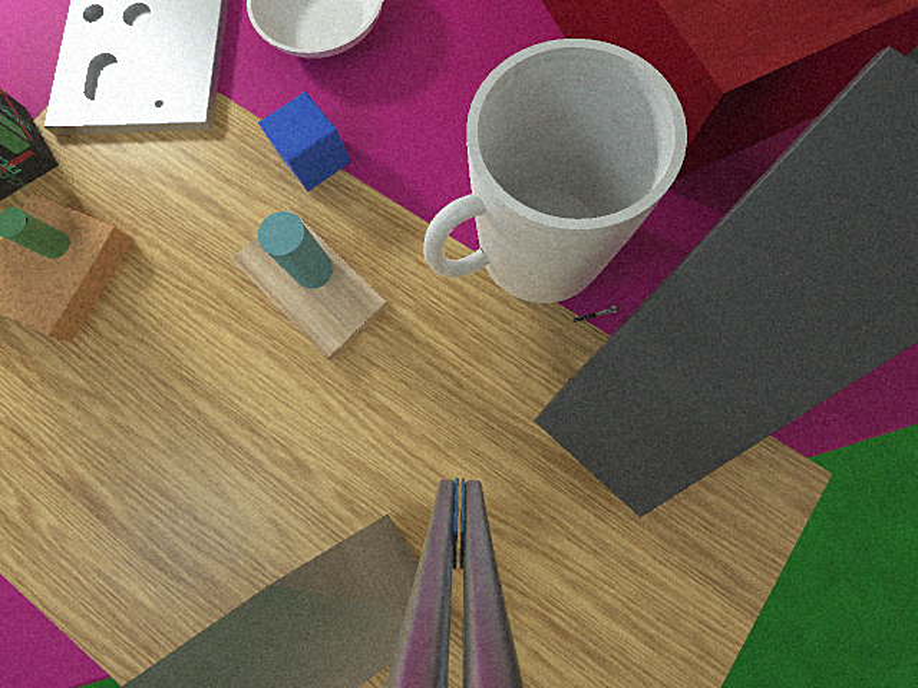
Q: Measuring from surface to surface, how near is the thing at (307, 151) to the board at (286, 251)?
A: 0.7 inches.
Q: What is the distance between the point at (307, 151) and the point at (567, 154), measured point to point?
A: 6.1 inches.
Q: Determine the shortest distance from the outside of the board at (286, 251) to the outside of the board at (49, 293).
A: 3.0 inches.
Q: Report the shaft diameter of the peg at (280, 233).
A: 1.0 inches.
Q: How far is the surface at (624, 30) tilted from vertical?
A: 0 deg.
